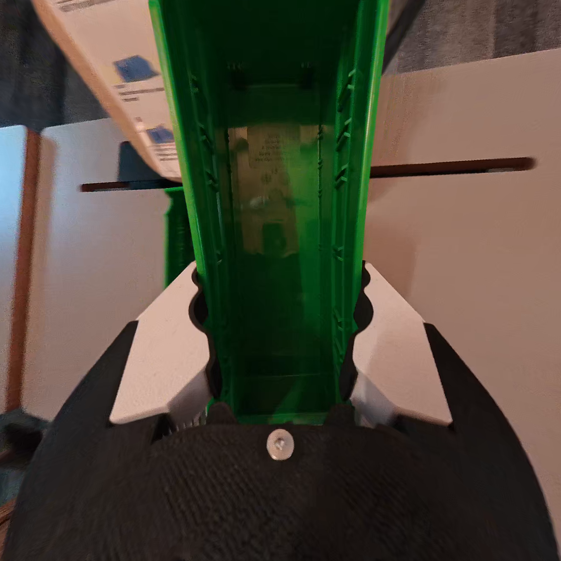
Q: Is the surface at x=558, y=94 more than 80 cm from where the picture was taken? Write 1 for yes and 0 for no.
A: 0
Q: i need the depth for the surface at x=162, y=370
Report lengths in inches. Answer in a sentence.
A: Along the camera's viewing axis, the surface at x=162, y=370 is 2.7 in out.
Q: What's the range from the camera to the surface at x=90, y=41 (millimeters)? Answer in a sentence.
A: The distance from the camera to the surface at x=90, y=41 is 250 mm.
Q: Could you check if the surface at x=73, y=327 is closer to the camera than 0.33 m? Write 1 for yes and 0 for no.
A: 0
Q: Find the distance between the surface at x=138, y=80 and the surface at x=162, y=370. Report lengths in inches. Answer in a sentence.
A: The estimated distance from the surface at x=162, y=370 to the surface at x=138, y=80 is 14.0 in.
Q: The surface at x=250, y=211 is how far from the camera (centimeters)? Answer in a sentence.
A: The range from the camera to the surface at x=250, y=211 is 19.5 cm.
